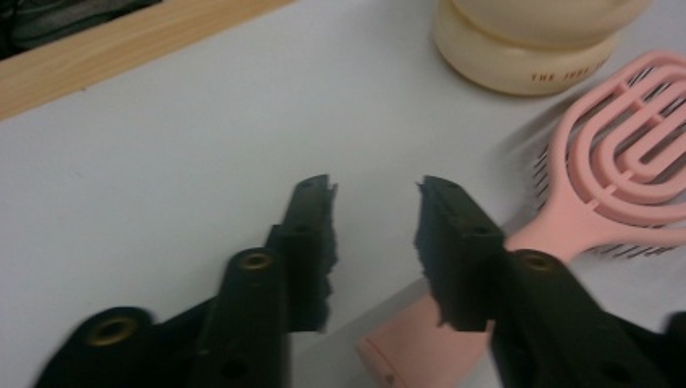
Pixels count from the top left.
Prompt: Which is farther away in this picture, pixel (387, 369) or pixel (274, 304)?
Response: pixel (387, 369)

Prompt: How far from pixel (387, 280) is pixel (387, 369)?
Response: 54 mm

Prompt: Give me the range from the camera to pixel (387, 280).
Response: 155 mm

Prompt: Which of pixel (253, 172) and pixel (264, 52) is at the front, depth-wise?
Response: pixel (253, 172)

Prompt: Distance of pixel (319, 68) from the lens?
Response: 221 mm

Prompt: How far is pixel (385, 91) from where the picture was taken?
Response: 209 mm

